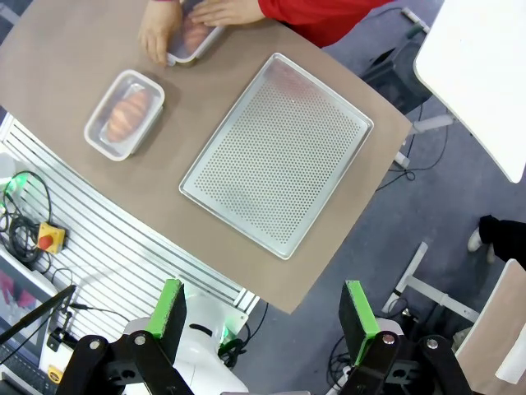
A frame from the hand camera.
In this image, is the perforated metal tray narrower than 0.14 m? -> No.
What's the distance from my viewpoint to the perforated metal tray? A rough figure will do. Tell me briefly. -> The perforated metal tray appears at a camera distance of 0.69 m.
